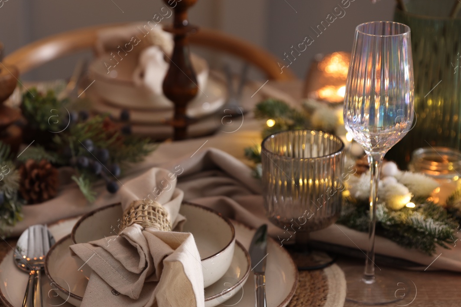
Q: longest dimension the champagne flute at (379,129)
Use meters. Digits only.
A: 0.250
Q: Roughly how long would you say the ceramic bowl at (196,224) is, in meters? Digits only.
A: 0.151
